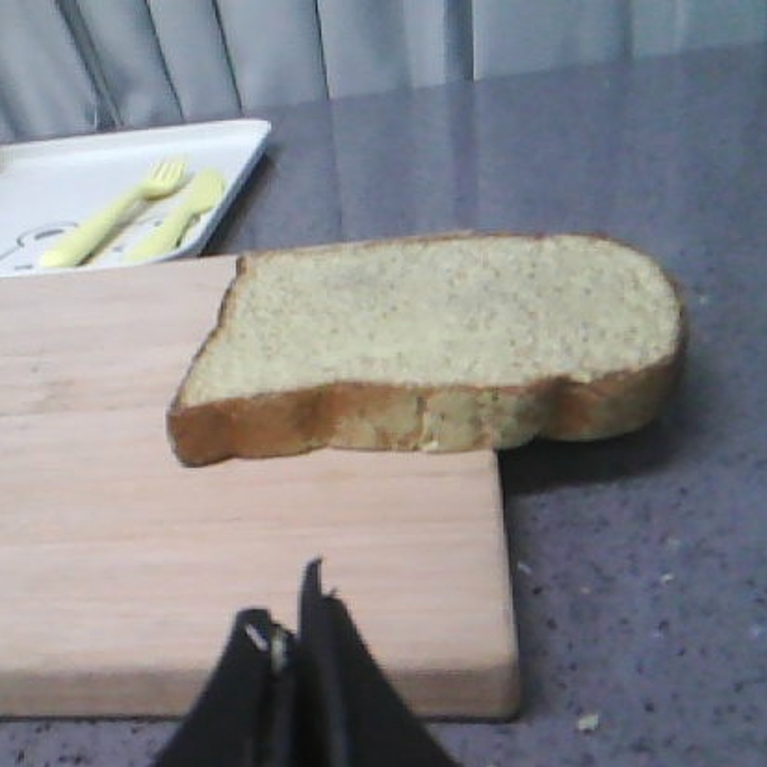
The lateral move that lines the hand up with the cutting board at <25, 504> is 3 inches left.
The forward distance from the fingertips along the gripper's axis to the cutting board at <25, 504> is 5 inches.
